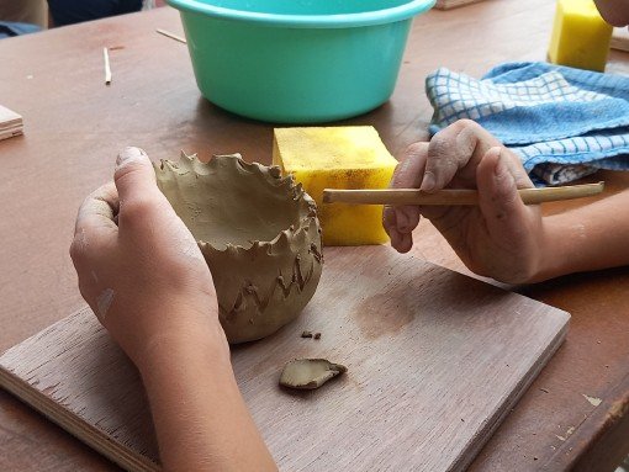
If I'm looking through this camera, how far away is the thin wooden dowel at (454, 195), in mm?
728 mm
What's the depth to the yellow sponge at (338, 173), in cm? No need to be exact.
79 cm
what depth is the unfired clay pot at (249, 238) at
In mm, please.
749 mm
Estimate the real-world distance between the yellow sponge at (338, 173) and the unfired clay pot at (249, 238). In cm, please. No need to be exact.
9 cm
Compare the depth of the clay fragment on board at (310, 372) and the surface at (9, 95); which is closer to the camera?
the clay fragment on board at (310, 372)
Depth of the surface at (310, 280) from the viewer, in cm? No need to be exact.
69 cm
